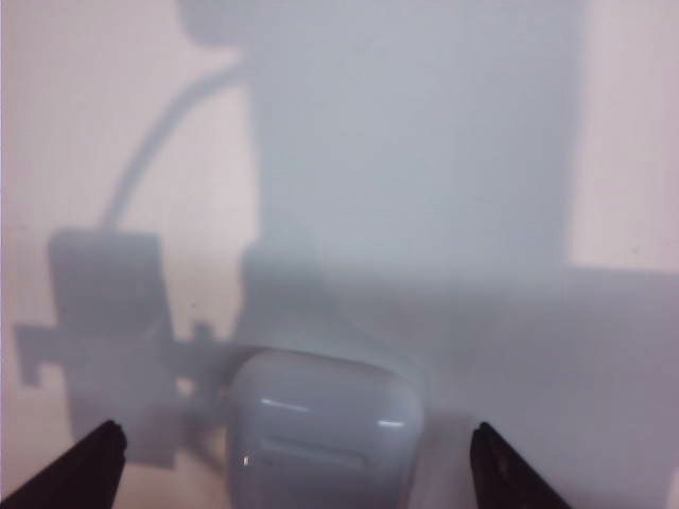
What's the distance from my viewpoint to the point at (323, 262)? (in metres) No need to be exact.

~0.11 metres

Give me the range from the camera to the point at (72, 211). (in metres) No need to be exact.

~0.12 metres

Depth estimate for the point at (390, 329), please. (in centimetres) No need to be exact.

~11 centimetres

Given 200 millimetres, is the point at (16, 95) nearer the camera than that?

yes

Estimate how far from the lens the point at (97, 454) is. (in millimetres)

~85 millimetres

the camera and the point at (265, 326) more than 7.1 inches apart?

no

